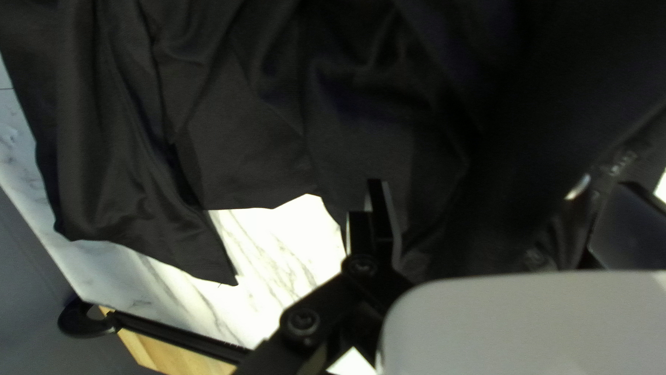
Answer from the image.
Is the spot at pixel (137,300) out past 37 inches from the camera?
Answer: nope
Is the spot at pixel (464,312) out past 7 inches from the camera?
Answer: nope
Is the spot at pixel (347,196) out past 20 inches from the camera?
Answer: nope
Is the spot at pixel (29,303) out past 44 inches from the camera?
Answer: nope
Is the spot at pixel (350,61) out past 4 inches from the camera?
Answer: yep
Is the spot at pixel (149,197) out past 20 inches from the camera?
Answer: nope
